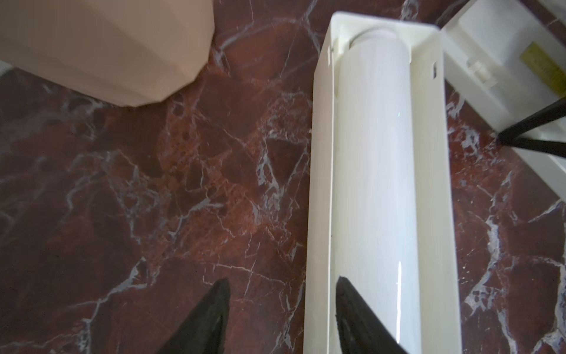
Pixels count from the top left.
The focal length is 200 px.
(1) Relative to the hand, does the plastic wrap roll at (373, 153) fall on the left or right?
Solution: Right.
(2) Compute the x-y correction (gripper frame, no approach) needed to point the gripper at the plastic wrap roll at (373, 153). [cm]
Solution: Right: 6 cm and up: 4 cm.
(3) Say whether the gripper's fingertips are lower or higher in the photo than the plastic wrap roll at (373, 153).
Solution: Lower.
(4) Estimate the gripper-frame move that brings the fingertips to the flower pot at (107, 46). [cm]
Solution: Left: 10 cm, up: 10 cm and forward: 7 cm.
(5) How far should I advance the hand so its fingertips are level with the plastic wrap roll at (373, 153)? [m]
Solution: 0.07 m.
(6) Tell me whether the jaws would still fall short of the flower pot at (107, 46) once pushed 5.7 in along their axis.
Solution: No.
